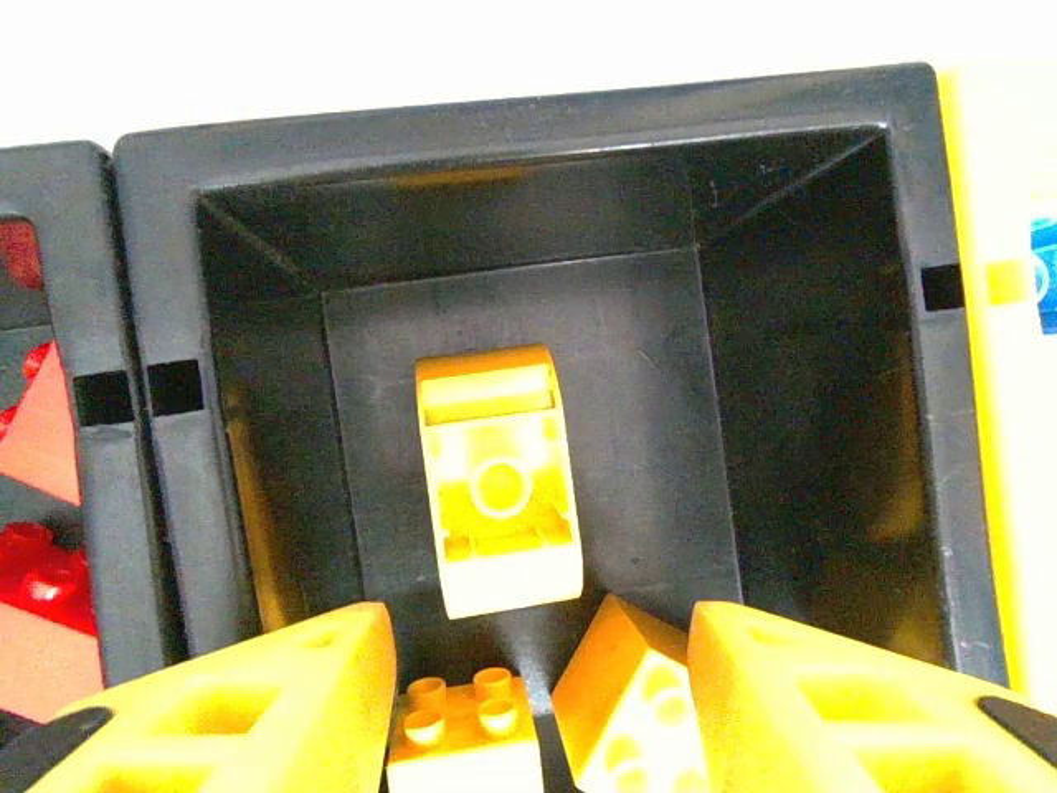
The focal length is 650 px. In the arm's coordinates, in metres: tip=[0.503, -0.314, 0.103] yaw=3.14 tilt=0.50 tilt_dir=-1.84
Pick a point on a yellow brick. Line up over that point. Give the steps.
Yellow brick: pixel (496, 496)
Where the gripper would land: (509, 565)
Offset right in the image ≈ -0.003 m
Offset up in the image ≈ 0.014 m
Image right, in the arm's axes = (cos(yaw), sin(yaw)) = (cos(3.14), sin(3.14)) = (-1.000, 0.002)
Image up, in the arm's axes = (-sin(yaw), cos(yaw)) = (-0.002, -1.000)
Move = offset right × image right + offset up × image up = -0.003 × (-1.000, 0.002) + 0.014 × (-0.002, -1.000) = (0.003, -0.014) m
Goal = tip + move = (0.503, -0.314) + (0.003, -0.014) = (0.506, -0.328) m
Distance to move = √(0.003² + (-0.014)²) = 0.014 m
Lined up before moving (within 0.02 m)? 0.014 < 0.02, so yes
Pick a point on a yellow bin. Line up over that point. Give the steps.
Yellow bin: pixel (1000, 199)
Where the gripper would land: (509, 565)
Offset right in the image ≈ 0.071 m
Offset up in the image ≈ 0.063 m
Image right, in the arm's axes = (cos(yaw), sin(yaw)) = (cos(3.14), sin(3.14)) = (-1.000, 0.002)
Image up, in the arm's axes = (-sin(yaw), cos(yaw)) = (-0.002, -1.000)
Move = offset right × image right + offset up × image up = 0.071 × (-1.000, 0.002) + 0.063 × (-0.002, -1.000) = (-0.071, -0.063) m
Goal = tip + move = (0.503, -0.314) + (-0.071, -0.063) = (0.432, -0.377) m
Distance to move = √((-0.071)² + (-0.063)²) = 0.095 m
Lined up before moving (within 0.02 m)? 0.095 ≥ 0.02, so no
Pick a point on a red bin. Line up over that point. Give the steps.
Red bin: pixel (141, 496)
Where the gripper would land: (509, 565)
Offset right in the image ≈ -0.054 m
Offset up in the image ≈ 0.022 m
Image right, in the arm's axes = (cos(yaw), sin(yaw)) = (cos(3.14), sin(3.14)) = (-1.000, 0.002)
Image up, in the arm's axes = (-sin(yaw), cos(yaw)) = (-0.002, -1.000)
Move = offset right × image right + offset up × image up = -0.054 × (-1.000, 0.002) + 0.022 × (-0.002, -1.000) = (0.054, -0.022) m
Goal = tip + move = (0.503, -0.314) + (0.054, -0.022) = (0.557, -0.336) m
Distance to move = √(0.054² + (-0.022)²) = 0.058 m
Lined up before moving (within 0.02 m)? 0.058 ≥ 0.02, so no
